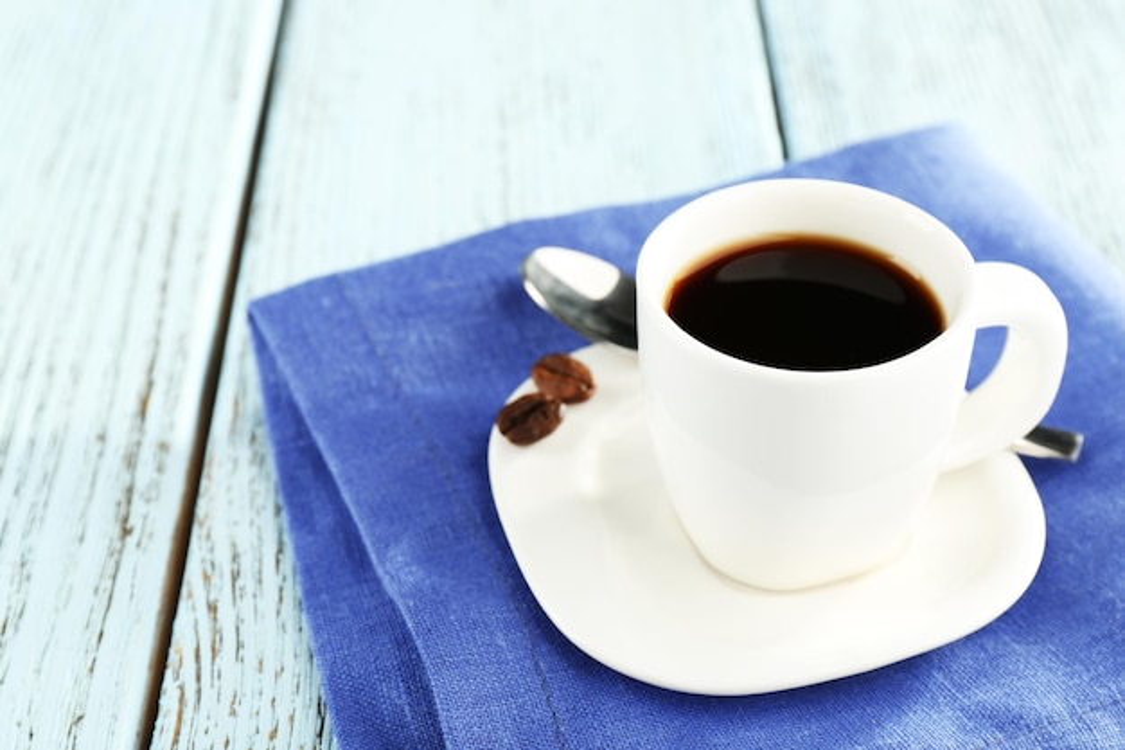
Taking depth into account, the white saucer seen at (710, 616) and the metal spoon seen at (617, 322) are 0.093 meters apart.
Taking depth into account, the roasted coffee bean seen at (563, 378) and the white coffee cup seen at (845, 425) are 0.097 meters apart.
Taking depth into account, the cup handle seen at (1014, 364) and the spot at (67, 137) are 0.327 meters apart.
